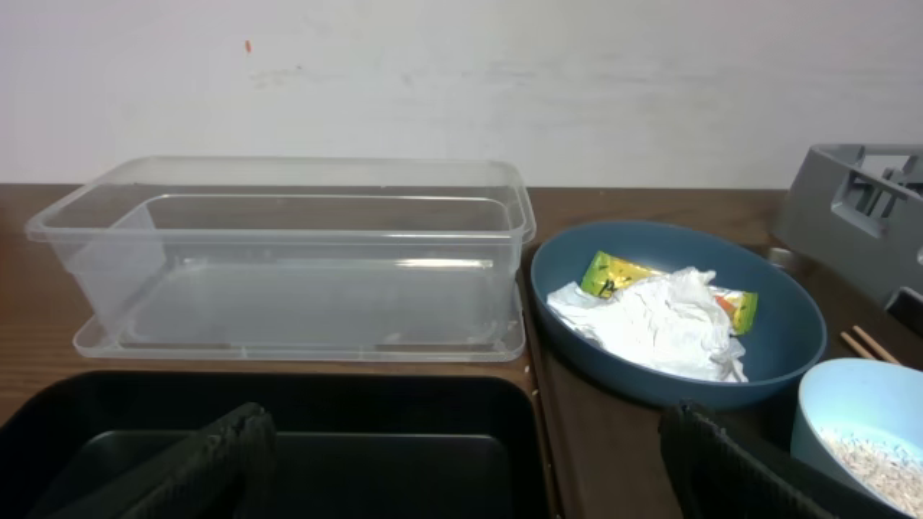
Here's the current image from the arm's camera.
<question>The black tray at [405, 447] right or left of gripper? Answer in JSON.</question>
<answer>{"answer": "left"}</answer>
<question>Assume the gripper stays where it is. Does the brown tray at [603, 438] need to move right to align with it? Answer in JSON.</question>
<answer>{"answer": false}</answer>
